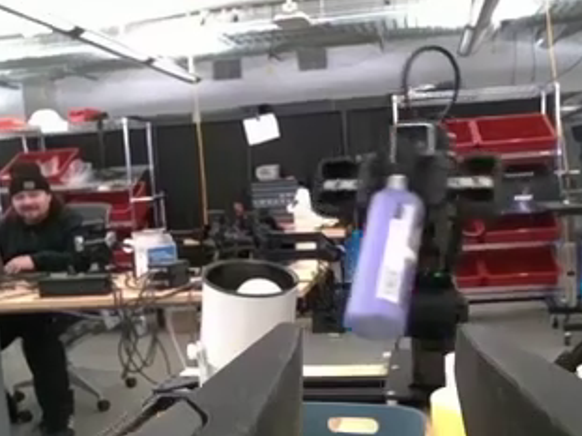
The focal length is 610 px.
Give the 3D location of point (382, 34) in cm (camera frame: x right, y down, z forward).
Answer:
(72.6, -143.2, 479.2)

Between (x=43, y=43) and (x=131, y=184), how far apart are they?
4.580 ft

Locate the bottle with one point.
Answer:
(390, 255)

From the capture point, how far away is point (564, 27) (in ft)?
14.88

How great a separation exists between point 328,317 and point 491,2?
9.800 feet

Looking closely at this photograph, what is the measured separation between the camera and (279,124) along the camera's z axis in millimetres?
4669

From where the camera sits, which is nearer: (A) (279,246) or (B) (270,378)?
(B) (270,378)

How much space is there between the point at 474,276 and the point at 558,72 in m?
1.69

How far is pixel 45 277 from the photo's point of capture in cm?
235.1

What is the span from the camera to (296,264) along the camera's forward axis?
229.5cm

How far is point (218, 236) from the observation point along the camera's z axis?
2.32 metres

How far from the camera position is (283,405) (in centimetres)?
8.6

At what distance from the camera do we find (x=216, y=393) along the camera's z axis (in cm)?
7.7

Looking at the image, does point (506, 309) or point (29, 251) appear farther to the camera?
point (506, 309)

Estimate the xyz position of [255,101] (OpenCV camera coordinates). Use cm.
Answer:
(-27.8, -93.3, 499.2)

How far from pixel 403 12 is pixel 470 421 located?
15.988ft

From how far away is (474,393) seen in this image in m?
0.09

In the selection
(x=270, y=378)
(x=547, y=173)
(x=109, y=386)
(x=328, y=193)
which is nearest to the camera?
(x=270, y=378)
